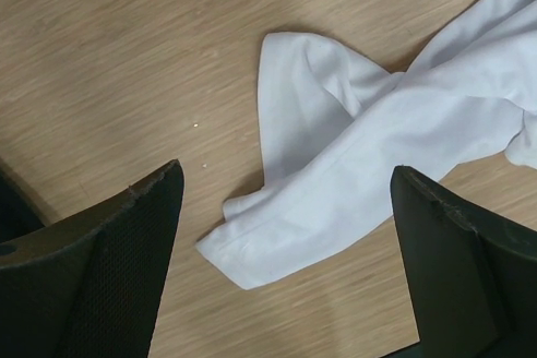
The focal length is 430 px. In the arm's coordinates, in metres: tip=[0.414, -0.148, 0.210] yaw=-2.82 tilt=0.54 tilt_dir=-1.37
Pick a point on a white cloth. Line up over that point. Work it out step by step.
White cloth: pixel (535, 76)
Going straight down, the gripper lands at: (274, 59)
Offset right in the picture ~ 0.196 m
Offset up in the picture ~ -0.010 m
Picture right, in the arm's axes = (cos(yaw), sin(yaw)) = (cos(-2.82), sin(-2.82)) = (-0.949, -0.316)
Picture up, in the arm's axes = (-sin(yaw), cos(yaw)) = (0.316, -0.949)
Move = offset right * picture right + offset up * picture up = 0.196 * (-0.949, -0.316) + (-0.010) * (0.316, -0.949) = (-0.189, -0.052) m
Goal = tip + move = (0.414, -0.148) + (-0.189, -0.052) = (0.225, -0.200) m
Length of the move = sqrt((-0.189)**2 + (-0.052)**2) = 0.196 m
Lined up before moving (within 0.02 m)? 0.196 >= 0.02, so no
